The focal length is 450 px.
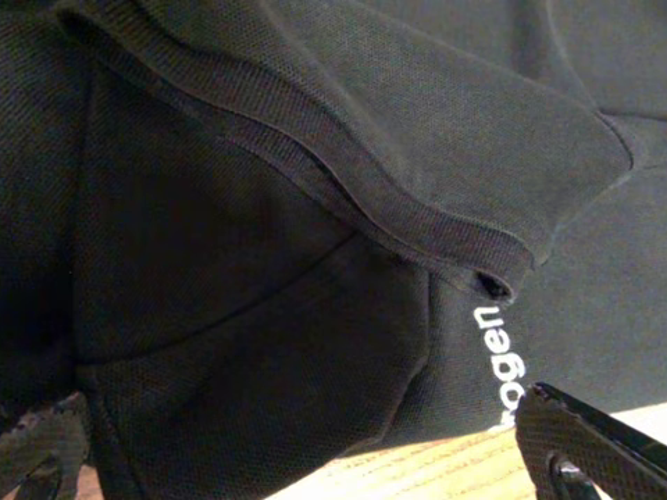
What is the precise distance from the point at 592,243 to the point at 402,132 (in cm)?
10.4

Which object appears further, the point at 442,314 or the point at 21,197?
the point at 442,314

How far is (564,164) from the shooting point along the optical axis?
0.142m

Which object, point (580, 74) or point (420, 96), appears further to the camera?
point (580, 74)

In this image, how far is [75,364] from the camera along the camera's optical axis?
0.315 feet

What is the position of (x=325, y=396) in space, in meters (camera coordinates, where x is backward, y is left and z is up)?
(-0.109, 0.002, -0.035)

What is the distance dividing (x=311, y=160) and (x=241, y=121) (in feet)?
0.063

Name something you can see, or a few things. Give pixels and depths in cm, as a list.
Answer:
- lettering (499, 363): 14.5 cm
- shirt (275, 250): 11.7 cm

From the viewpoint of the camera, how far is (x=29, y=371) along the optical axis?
8.9 cm

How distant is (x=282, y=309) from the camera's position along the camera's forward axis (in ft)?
0.380

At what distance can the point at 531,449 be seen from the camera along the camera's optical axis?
0.302 feet

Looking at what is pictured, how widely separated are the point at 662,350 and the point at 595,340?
0.039 meters

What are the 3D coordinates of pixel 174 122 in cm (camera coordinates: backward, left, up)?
(-11.0, 4.0, 3.2)

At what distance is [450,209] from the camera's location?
0.117m

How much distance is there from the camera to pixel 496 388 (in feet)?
0.465

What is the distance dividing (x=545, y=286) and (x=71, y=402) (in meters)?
0.152

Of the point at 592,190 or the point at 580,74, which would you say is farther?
the point at 580,74

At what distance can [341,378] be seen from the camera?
112 millimetres
